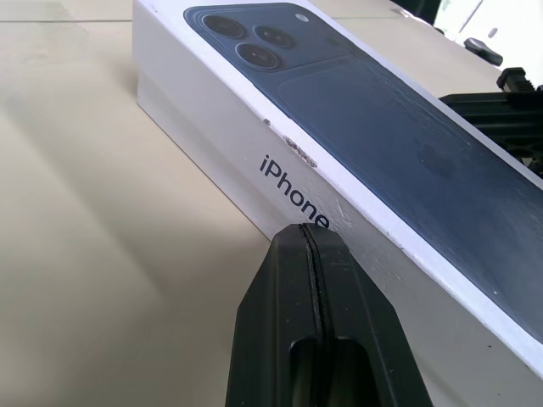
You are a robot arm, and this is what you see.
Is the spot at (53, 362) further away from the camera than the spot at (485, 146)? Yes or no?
No.

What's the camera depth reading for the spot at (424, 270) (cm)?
Roughly 8.1 centimetres from the viewpoint.

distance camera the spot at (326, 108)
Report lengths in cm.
Roughly 11.2 centimetres.

